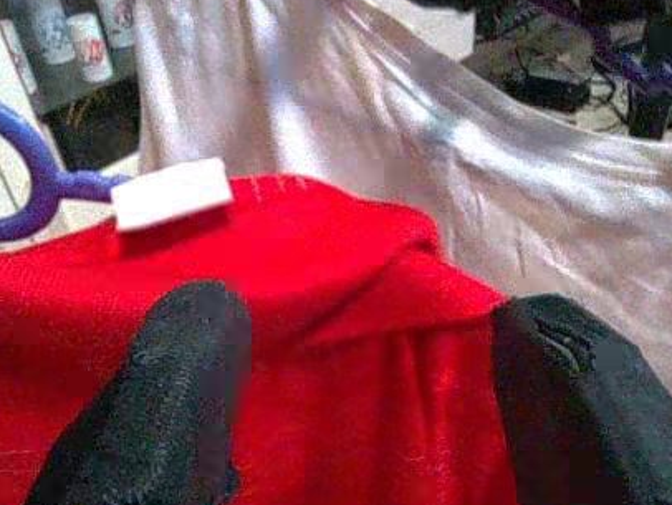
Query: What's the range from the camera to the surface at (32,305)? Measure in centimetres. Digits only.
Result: 14.3
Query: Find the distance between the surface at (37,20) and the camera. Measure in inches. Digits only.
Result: 30.8
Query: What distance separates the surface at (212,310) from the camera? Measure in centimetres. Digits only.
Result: 8.9
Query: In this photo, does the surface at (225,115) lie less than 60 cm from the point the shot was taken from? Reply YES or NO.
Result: YES.
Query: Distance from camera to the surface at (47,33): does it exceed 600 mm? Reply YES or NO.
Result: YES.
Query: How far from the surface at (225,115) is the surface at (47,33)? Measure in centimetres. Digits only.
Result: 57.5
